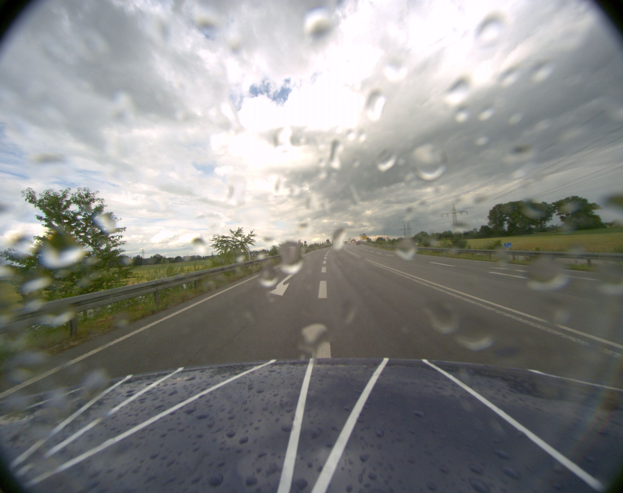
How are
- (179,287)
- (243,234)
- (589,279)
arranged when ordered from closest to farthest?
(179,287), (589,279), (243,234)

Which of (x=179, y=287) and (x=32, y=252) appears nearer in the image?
(x=179, y=287)

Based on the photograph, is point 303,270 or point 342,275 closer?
point 342,275

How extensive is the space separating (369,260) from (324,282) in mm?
11933

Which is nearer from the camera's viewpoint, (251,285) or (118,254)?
(251,285)

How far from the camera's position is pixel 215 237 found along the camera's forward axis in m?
28.1

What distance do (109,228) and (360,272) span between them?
1316cm

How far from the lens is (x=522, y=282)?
8.17 metres

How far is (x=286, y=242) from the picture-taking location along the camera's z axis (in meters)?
63.4

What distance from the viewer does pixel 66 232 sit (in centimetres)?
994

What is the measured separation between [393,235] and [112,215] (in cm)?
4512

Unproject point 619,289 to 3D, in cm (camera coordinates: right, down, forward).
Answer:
(927, 123, 661)

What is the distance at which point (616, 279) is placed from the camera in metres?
8.24

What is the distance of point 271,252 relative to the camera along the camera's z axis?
5187cm

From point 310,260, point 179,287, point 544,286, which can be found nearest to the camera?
point 179,287

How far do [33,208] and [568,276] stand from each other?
22.9 m

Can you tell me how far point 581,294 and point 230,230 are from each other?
2848 centimetres

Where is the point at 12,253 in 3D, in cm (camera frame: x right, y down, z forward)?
(-1338, 22, 974)

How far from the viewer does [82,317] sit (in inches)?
163

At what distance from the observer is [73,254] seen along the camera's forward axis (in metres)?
9.34

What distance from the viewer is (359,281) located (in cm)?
955

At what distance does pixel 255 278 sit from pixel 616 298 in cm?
1234

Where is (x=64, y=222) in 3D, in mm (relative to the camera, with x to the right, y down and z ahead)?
(-12096, -1298, 10657)
